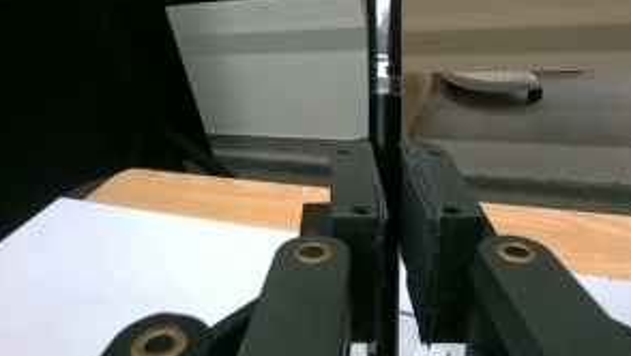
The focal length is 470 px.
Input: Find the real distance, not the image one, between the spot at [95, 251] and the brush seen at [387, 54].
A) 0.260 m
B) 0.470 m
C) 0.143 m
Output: B)
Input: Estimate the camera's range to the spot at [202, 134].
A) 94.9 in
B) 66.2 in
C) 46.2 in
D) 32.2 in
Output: B)
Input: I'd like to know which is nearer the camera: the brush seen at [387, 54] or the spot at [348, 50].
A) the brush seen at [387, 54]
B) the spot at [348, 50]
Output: A)
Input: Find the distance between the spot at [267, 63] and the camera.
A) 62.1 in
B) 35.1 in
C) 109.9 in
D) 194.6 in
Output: A)
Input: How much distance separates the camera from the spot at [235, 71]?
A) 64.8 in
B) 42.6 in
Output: A)
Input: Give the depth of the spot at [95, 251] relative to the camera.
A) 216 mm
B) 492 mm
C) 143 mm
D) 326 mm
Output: B)
